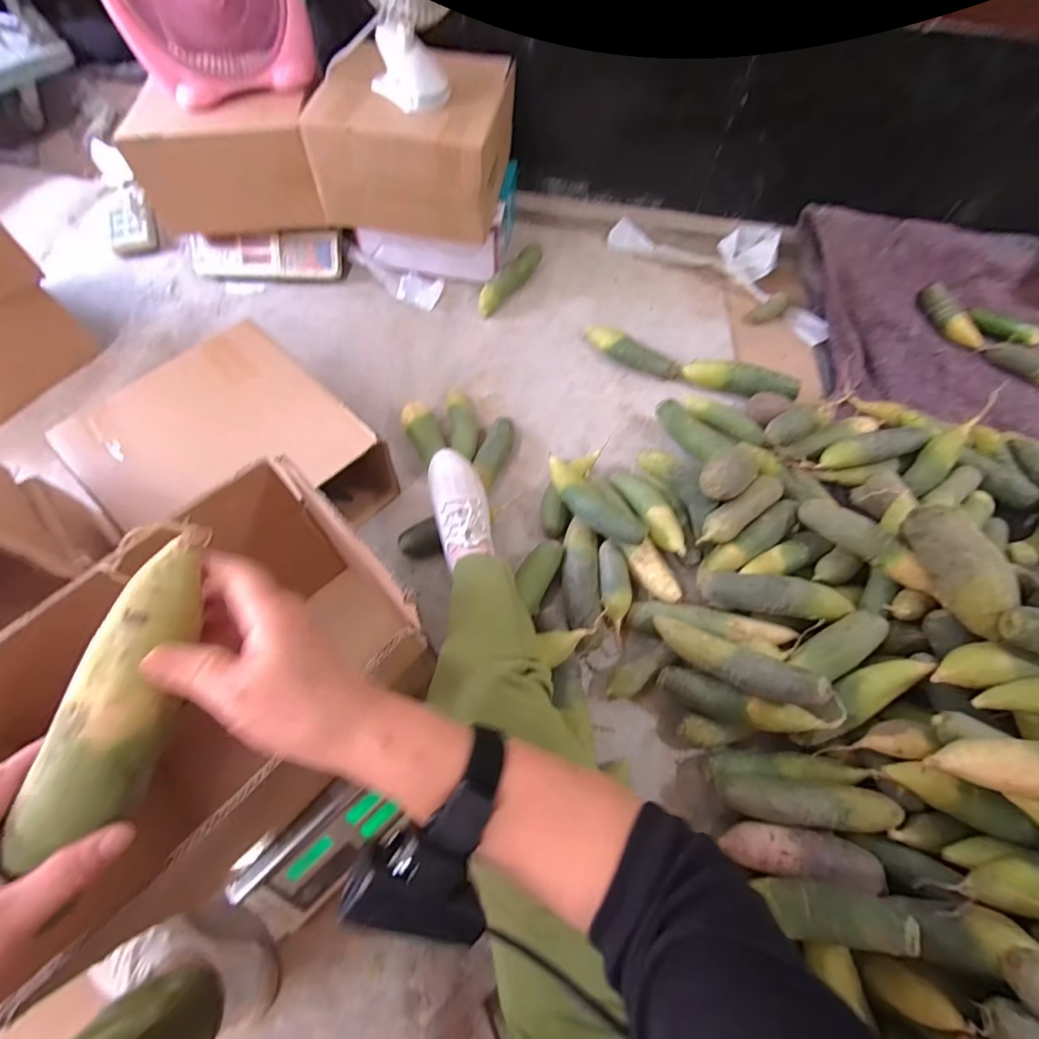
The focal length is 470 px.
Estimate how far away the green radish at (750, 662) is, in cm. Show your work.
Endpoints: (653, 625), (831, 698)
True size ≈ 27.5 cm
Size in pixels = √((831 − 653)² + (698 − 625)²) = 192 px
Depth = focal length × true size ÷ size in pixels = 470 × 27.5 ÷ 192 = 67.3 cm
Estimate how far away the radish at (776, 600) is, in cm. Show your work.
Endpoints: (700, 589), (853, 604)
True size ≈ 24.2 cm
Size in pixels = √((853 − 700)² + (604 − 589)²) = 154 px
Depth = focal length × true size ÷ size in pixels = 470 × 24.2 ÷ 154 = 73.9 cm
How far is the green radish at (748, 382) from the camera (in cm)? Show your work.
Endpoints: (680, 367), (800, 389)
True size ≈ 26.3 cm
Size in pixels = √((800 − 680)² + (389 − 367)²) = 122 px
Depth = focal length × true size ÷ size in pixels = 470 × 26.3 ÷ 122 = 101.3 cm
